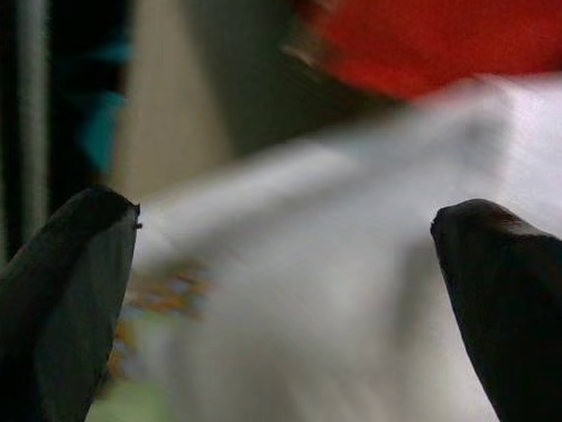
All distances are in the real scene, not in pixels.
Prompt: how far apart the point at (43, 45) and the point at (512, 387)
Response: ~0.34 m

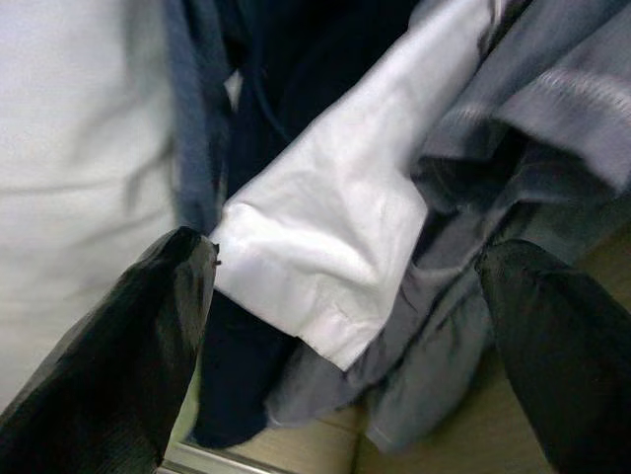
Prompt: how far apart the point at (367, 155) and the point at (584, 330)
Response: ~0.12 m

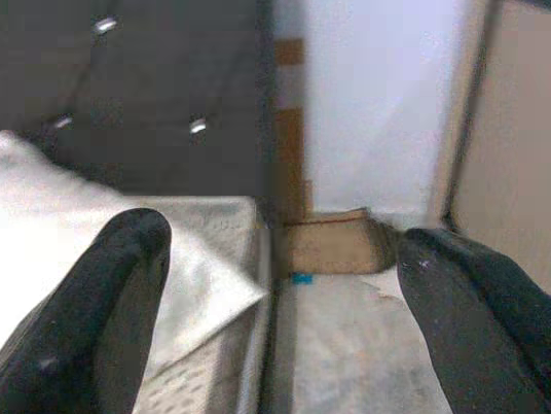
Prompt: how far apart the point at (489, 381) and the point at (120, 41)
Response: ~0.74 m

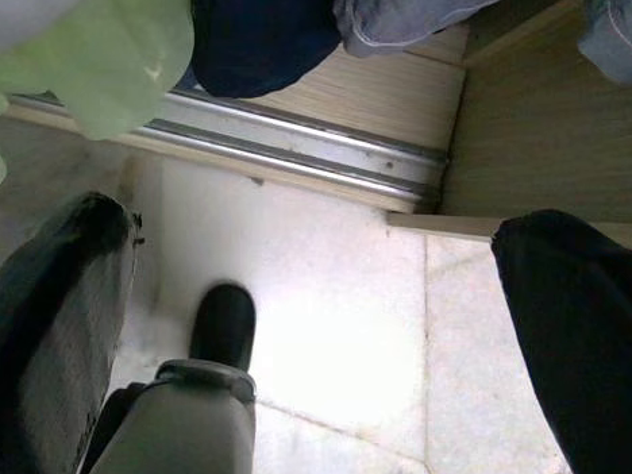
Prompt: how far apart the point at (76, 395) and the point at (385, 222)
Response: ~0.55 m

